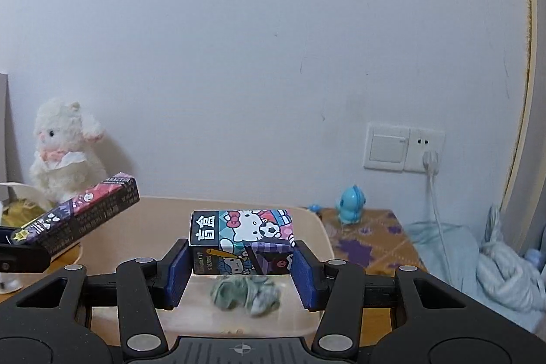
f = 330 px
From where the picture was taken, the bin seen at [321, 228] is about 13.5 inches away.
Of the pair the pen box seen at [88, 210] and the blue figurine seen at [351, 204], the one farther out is the blue figurine.
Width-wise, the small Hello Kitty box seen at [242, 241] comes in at 1.2 inches.
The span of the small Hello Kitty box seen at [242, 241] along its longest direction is 1.7 inches.
